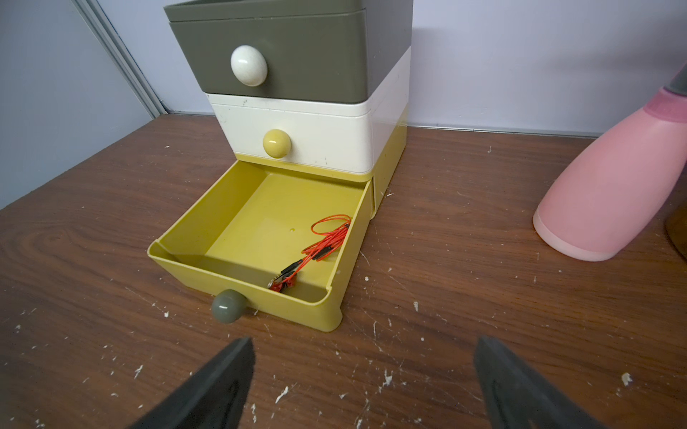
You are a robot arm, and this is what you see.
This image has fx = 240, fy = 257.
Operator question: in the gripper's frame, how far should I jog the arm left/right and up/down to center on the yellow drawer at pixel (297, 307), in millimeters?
left: 51 mm, down: 71 mm
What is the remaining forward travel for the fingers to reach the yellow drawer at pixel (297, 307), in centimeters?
9.0 cm
